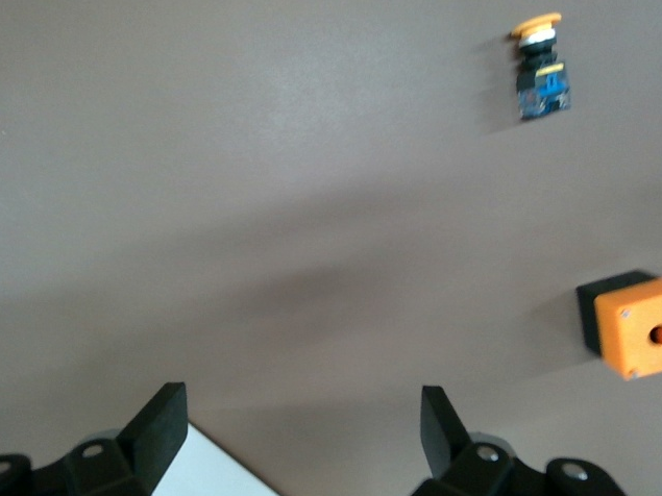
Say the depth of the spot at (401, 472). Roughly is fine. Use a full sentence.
The camera sees the spot at (401, 472) at a depth of 477 mm.
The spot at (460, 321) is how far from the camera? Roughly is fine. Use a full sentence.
From where the picture was taken, the spot at (460, 321) is about 433 mm away.
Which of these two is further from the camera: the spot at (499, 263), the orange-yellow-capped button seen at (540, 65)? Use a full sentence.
When the spot at (499, 263) and the orange-yellow-capped button seen at (540, 65) are compared by camera distance, the farther is the spot at (499, 263).
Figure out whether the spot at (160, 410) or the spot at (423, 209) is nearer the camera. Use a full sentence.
Comparing the spot at (423, 209) with the spot at (160, 410), the nearer to the camera is the spot at (160, 410).
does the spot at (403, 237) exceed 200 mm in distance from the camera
Yes
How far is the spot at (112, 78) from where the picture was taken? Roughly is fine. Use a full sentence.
The spot at (112, 78) has a depth from the camera of 368 mm.
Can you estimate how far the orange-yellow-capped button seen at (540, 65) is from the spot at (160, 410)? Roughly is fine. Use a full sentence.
The 3D distance between the spot at (160, 410) and the orange-yellow-capped button seen at (540, 65) comes to 384 mm.
